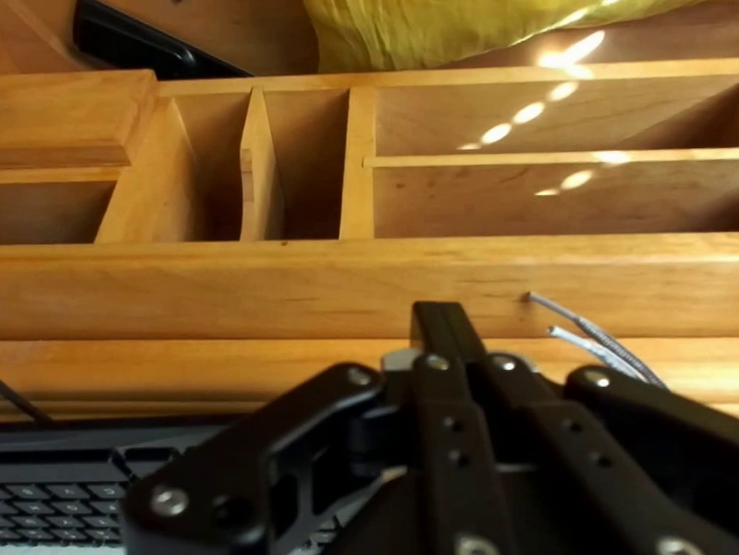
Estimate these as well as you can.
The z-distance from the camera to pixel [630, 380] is 12.4 cm.
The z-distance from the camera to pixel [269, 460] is 9.3 cm.
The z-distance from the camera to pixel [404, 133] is 43.3 cm.
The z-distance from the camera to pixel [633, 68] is 40.4 cm.
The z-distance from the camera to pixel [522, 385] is 12.1 cm.
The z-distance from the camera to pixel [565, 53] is 55.7 cm.
